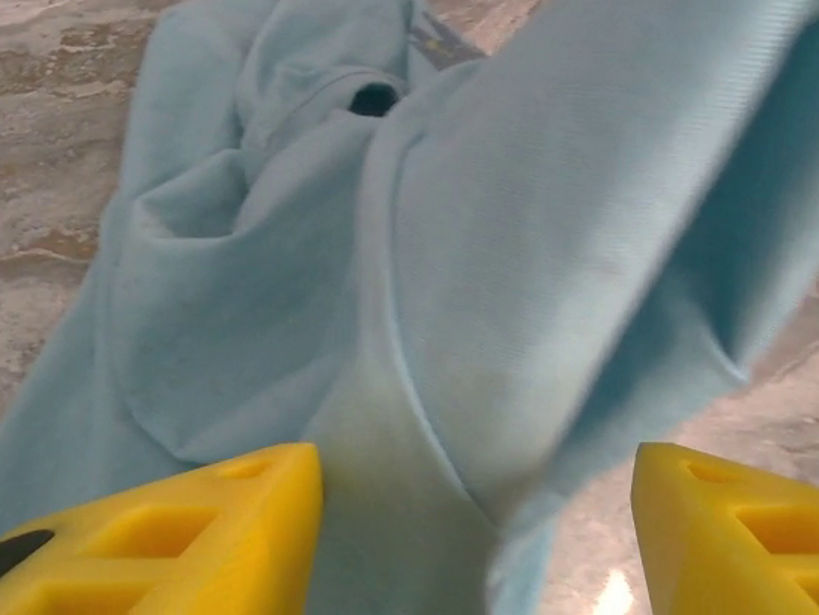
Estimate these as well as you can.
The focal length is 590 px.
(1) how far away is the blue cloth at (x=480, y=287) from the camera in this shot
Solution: 8.4 cm
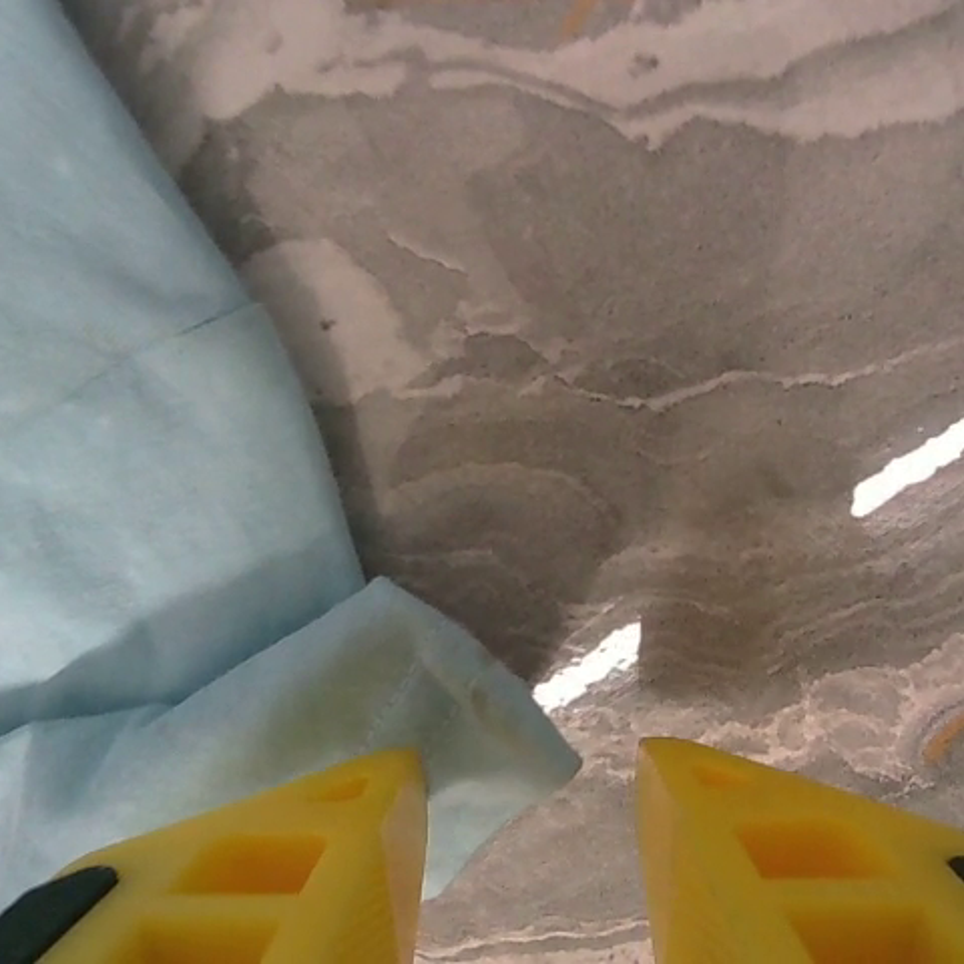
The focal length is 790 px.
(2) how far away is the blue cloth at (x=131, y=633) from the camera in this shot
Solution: 10.6 cm
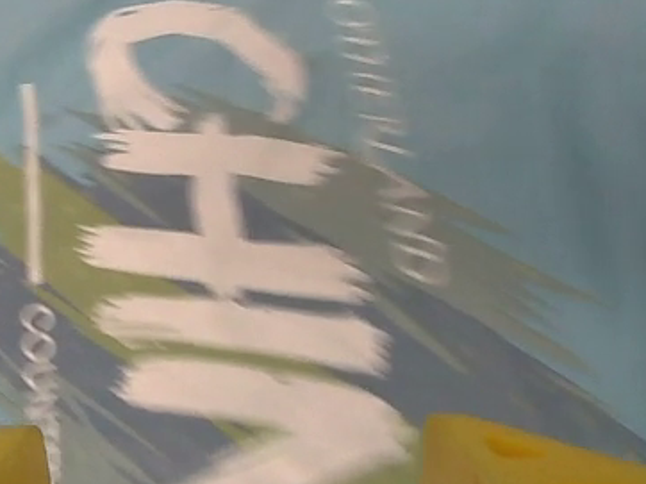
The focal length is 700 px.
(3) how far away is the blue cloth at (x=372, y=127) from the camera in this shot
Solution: 28.9 cm
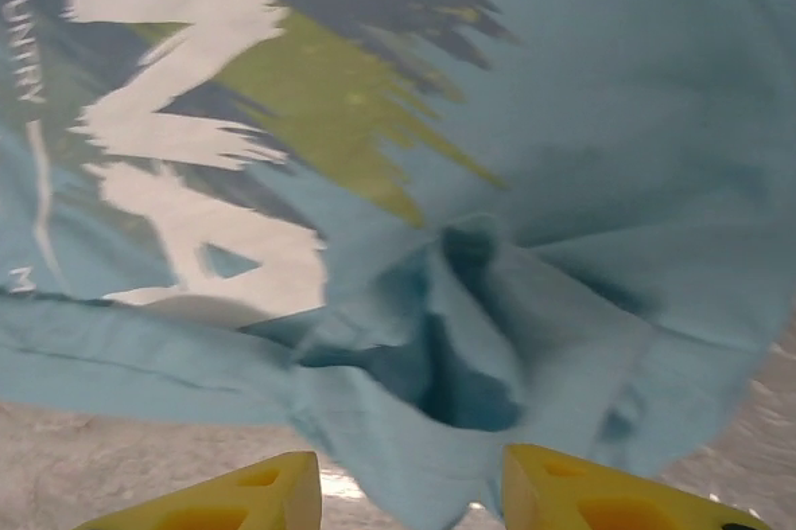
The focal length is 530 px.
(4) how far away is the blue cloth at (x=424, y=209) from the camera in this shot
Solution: 19.1 cm
